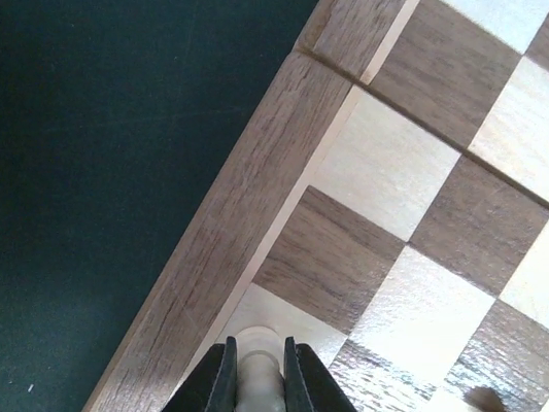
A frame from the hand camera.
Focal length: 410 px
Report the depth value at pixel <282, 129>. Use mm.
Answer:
103 mm
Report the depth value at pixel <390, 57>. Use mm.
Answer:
105 mm
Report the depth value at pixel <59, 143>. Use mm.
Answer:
123 mm
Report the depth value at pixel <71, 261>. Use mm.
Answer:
126 mm
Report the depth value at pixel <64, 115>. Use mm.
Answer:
123 mm
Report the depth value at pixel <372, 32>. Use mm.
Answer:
104 mm
